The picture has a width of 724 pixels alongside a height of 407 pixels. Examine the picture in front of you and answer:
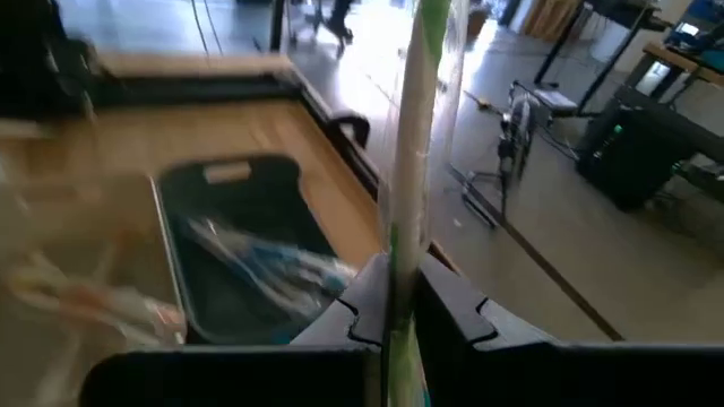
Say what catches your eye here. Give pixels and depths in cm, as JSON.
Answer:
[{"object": "green toothbrush", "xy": [410, 124], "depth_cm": 8.8}]

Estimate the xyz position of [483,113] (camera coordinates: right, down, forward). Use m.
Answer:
(0.887, -0.694, 2.836)

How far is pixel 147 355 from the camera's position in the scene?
34 mm

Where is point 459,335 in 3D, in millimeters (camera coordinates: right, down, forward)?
(16, 23, 63)

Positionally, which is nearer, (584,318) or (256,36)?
(584,318)

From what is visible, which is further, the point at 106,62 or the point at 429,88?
the point at 106,62

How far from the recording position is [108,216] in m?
0.34

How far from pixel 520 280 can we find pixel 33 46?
1730mm

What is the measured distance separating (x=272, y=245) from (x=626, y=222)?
8.350 ft

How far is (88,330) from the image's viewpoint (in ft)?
0.84

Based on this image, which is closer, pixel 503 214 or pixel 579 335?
pixel 579 335

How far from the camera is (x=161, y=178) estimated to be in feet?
1.11

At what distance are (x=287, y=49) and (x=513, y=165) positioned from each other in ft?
6.41

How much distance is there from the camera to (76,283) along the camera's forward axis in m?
0.28

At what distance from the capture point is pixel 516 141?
1.76m

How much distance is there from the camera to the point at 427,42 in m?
0.09

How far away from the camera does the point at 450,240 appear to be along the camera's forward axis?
173.6cm

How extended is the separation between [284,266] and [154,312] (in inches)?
4.63
